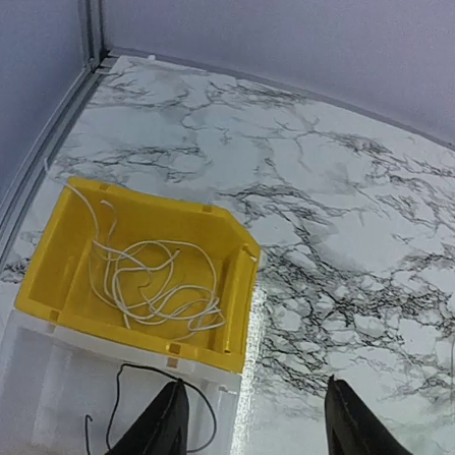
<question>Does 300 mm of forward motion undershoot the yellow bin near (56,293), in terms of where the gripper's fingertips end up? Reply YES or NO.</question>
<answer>NO</answer>
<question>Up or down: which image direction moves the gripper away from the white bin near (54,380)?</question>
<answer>Up</answer>
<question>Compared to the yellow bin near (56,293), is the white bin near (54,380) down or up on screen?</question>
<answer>Down</answer>
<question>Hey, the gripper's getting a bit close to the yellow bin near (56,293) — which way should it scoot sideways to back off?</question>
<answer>Right</answer>
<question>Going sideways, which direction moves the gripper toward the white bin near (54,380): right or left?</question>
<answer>Left</answer>
